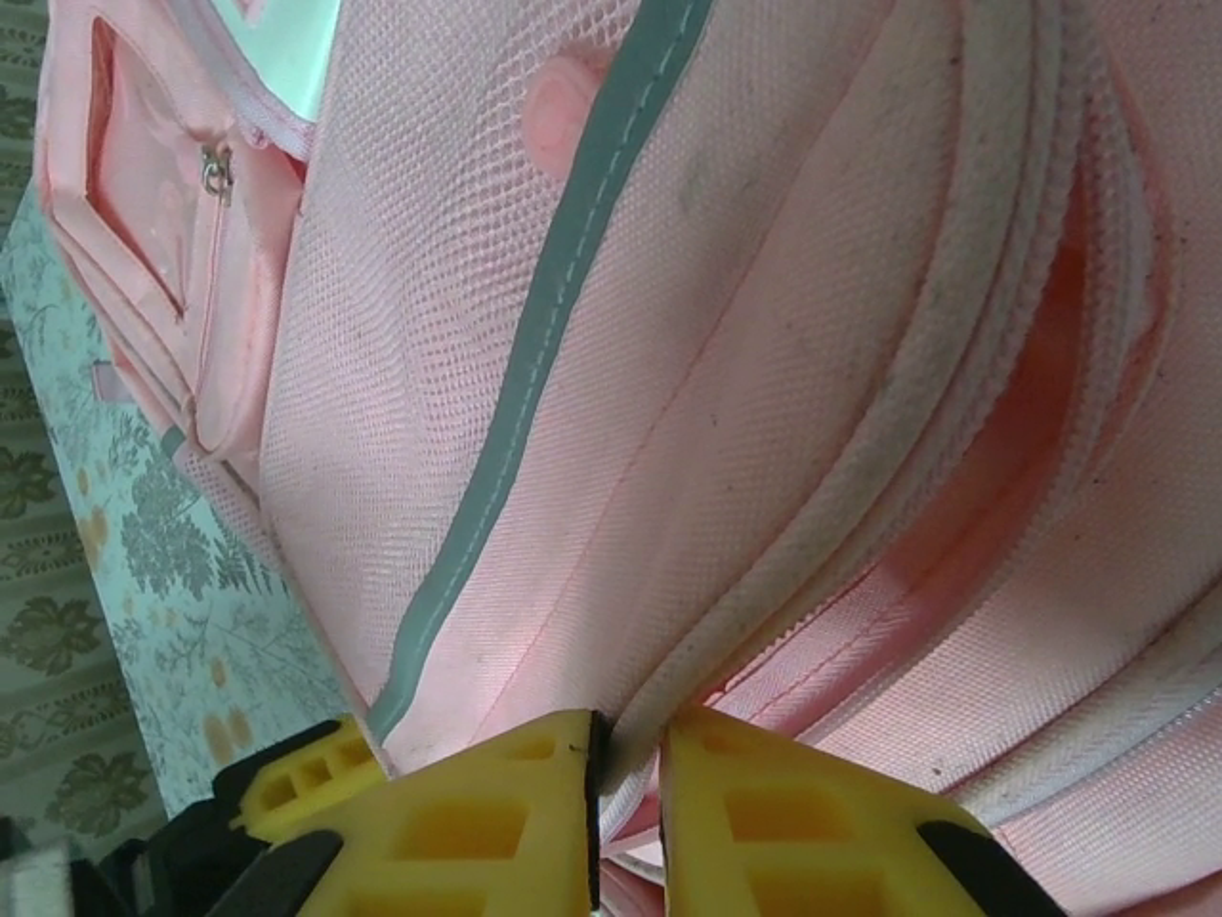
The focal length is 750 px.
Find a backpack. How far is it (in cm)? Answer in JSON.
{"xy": [745, 362], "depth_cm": 9.2}
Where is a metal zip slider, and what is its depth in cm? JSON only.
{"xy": [218, 172], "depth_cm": 20.2}
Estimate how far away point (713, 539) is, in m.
0.088
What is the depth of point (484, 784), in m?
0.071
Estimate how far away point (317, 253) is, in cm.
16.9
